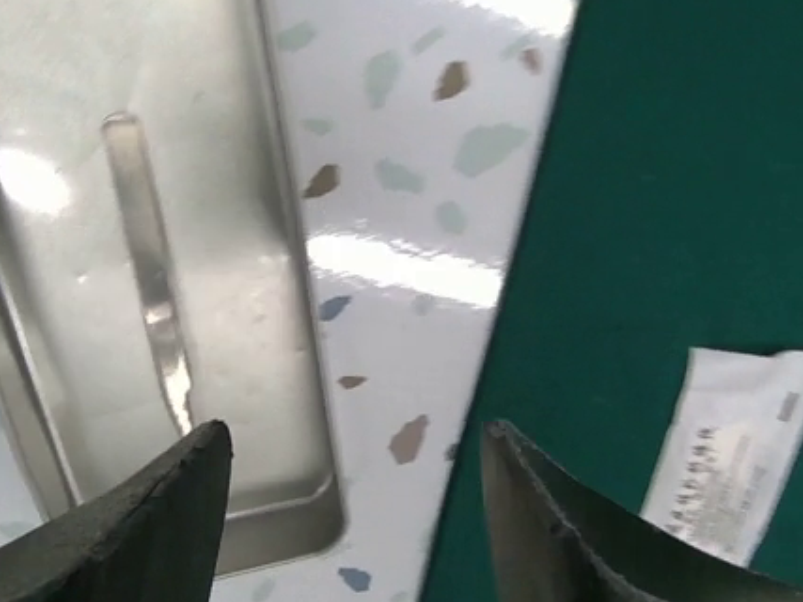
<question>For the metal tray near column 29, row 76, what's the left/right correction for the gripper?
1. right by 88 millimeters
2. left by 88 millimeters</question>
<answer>2</answer>
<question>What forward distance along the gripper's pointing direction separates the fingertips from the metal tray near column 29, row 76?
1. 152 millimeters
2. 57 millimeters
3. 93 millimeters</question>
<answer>3</answer>
